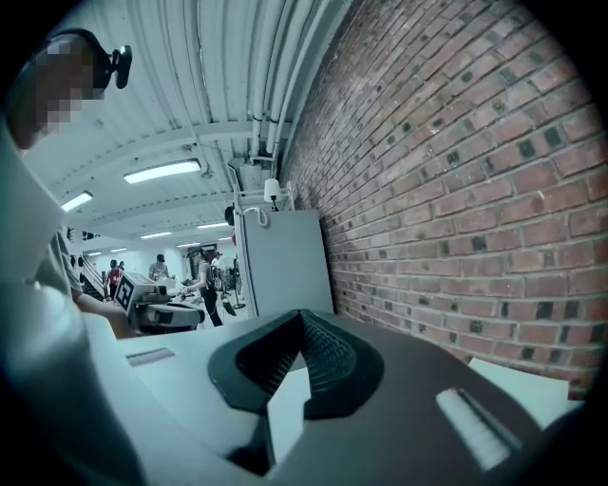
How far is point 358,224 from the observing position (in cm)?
70.4

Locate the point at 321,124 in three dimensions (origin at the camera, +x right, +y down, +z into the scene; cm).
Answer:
(12.6, -83.2, 85.0)

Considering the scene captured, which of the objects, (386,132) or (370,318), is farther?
(370,318)

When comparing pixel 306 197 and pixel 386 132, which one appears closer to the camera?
pixel 386 132

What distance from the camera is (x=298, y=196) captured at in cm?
153.6

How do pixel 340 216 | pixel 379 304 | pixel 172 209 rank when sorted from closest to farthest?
pixel 379 304 < pixel 340 216 < pixel 172 209

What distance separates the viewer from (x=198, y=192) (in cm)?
275.7

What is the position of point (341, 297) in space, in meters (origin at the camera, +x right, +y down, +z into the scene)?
(0.263, 0.390, 0.949)

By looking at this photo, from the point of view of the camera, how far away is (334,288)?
1.032 m

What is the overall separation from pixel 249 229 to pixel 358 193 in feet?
2.085

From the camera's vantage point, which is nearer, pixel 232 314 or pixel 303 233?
pixel 303 233

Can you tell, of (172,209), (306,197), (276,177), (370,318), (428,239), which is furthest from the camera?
(172,209)

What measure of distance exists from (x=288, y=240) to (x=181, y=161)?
179.3 cm

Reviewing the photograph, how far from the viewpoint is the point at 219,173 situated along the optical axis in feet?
7.493

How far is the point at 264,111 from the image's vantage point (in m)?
1.210

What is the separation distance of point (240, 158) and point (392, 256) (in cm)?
239.5

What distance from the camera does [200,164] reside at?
167.0cm

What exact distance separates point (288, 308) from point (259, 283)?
23.5 cm

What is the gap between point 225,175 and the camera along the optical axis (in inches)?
94.64

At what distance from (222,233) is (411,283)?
3974mm

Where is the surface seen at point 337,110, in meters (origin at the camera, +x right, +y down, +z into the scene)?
(0.198, -0.768, 0.654)

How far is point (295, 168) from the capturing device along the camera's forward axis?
1.488m

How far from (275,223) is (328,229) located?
1.253 feet
